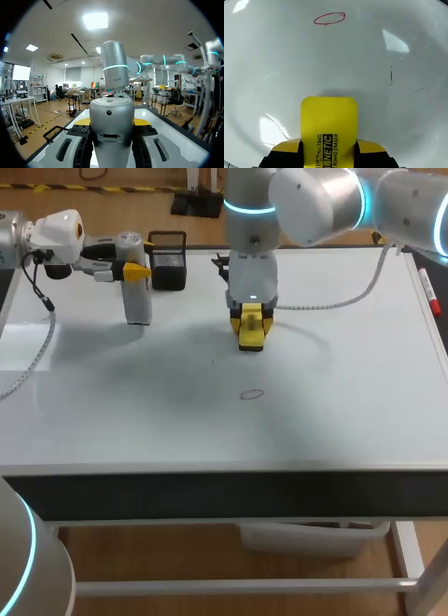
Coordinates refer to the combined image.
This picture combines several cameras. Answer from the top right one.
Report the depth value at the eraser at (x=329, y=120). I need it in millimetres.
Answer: 92
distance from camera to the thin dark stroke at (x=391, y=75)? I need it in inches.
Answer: 5.4
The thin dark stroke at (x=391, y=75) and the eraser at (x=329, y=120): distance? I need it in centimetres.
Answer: 9.3
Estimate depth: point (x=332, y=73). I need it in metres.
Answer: 0.133
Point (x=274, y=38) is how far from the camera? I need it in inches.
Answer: 5.5
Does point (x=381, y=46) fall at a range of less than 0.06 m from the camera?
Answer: No
